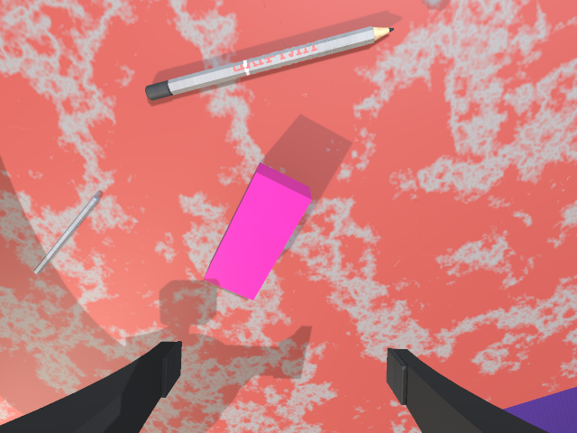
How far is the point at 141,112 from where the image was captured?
208 mm

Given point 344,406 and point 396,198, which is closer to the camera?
point 396,198

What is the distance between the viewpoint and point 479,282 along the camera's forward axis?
0.844ft

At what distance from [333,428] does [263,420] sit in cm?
6.8

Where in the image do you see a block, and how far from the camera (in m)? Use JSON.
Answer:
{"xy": [258, 231], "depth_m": 0.213}

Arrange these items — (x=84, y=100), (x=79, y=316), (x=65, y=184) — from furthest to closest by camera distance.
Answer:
(x=79, y=316)
(x=65, y=184)
(x=84, y=100)

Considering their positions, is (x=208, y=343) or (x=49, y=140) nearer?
(x=49, y=140)

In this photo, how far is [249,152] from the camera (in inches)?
8.57

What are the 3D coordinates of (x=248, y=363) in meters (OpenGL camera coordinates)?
(-0.035, -0.127, -0.290)

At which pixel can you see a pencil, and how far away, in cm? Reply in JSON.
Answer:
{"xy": [266, 62], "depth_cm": 19.0}

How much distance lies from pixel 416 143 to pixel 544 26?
0.091 metres

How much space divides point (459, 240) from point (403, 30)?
0.146 m

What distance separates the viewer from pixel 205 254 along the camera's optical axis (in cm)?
24.8

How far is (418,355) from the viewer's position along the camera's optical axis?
28.7cm

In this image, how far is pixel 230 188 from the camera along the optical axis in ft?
0.747

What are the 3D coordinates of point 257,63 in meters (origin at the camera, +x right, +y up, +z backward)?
(-0.018, 0.087, -0.190)

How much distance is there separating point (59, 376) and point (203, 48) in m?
0.303

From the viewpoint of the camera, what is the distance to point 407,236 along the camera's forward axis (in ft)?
0.793

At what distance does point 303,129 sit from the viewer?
0.696ft
